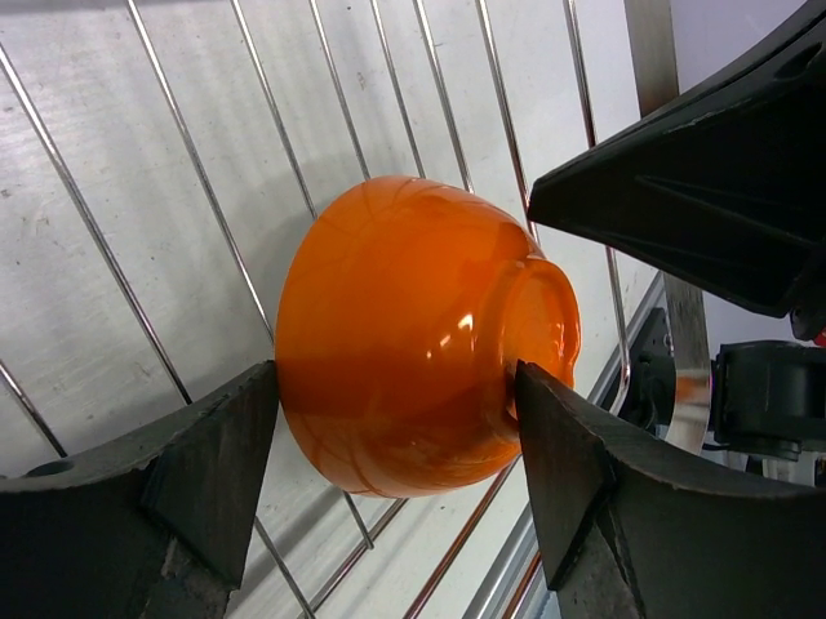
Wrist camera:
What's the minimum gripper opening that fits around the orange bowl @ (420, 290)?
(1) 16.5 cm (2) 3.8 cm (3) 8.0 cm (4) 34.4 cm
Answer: 3
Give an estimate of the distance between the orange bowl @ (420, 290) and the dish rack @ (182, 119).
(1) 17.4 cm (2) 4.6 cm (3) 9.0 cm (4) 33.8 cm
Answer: 3
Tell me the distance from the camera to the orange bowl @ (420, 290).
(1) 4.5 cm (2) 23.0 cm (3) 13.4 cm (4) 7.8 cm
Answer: 3
